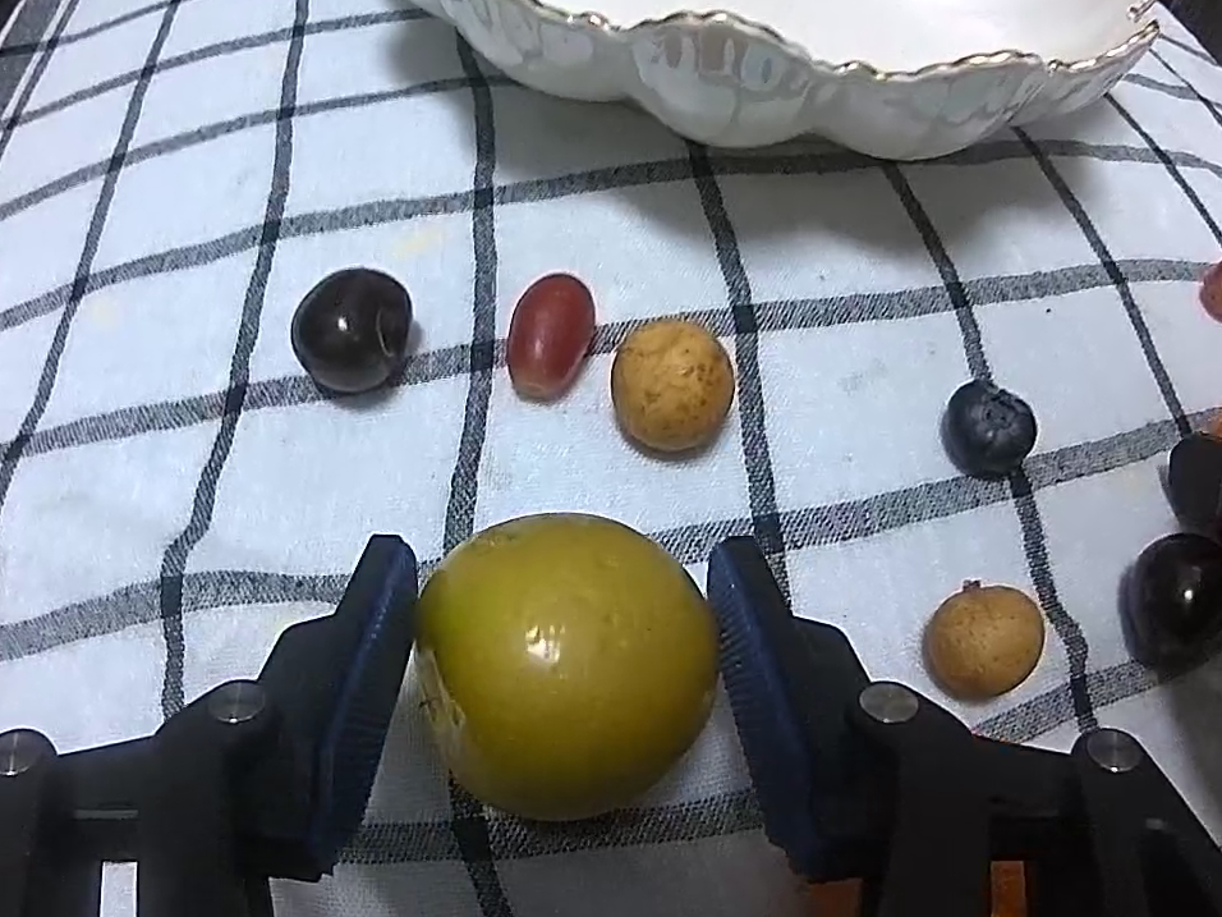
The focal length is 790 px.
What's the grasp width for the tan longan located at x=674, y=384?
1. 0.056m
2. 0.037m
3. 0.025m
3.
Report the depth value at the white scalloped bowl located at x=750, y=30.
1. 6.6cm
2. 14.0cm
2.
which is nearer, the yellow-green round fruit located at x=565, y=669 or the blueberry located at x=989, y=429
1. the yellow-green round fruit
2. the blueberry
1.
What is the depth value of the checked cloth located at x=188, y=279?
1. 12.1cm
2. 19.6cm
2.
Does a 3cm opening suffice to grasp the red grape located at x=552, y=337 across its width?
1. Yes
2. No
1.
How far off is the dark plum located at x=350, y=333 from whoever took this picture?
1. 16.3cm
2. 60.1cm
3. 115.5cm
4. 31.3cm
1.
